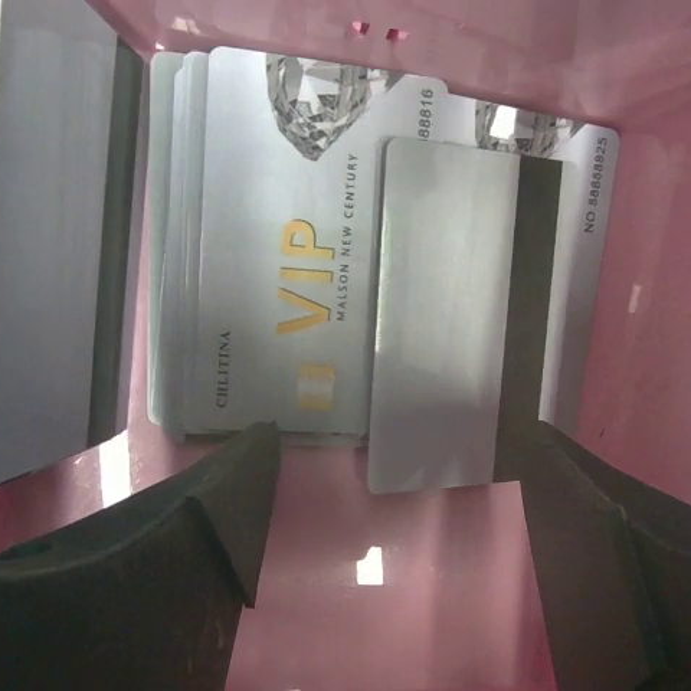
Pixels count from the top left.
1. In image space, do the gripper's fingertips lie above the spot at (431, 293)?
No.
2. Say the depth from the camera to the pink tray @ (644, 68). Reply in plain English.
Its depth is about 13.3 cm.
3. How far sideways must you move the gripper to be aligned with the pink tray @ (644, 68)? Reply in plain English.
6.0 cm right to line up with the pink tray @ (644, 68).
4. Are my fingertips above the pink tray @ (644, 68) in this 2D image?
No.
